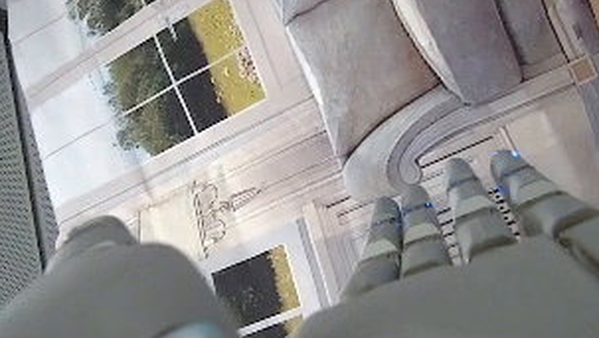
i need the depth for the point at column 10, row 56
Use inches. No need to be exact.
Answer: 60 in
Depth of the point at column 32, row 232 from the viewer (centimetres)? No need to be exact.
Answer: 138 cm
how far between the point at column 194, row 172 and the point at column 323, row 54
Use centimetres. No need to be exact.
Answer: 26 cm
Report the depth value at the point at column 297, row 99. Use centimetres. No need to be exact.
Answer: 62 cm
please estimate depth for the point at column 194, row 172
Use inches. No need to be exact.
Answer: 27 in
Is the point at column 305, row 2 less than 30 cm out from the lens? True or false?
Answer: false
